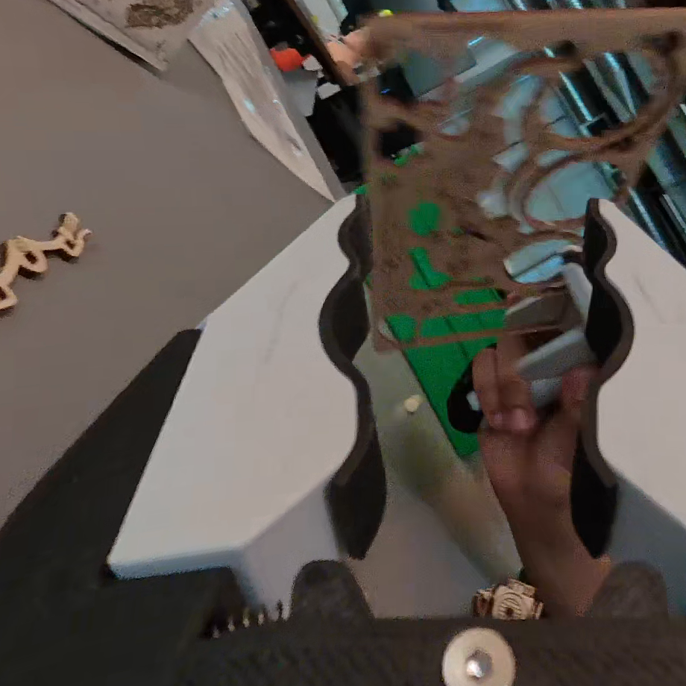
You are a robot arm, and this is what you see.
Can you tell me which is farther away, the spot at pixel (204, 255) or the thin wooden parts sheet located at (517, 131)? the spot at pixel (204, 255)
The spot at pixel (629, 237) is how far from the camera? 10.3 cm
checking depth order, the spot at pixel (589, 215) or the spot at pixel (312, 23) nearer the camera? the spot at pixel (589, 215)
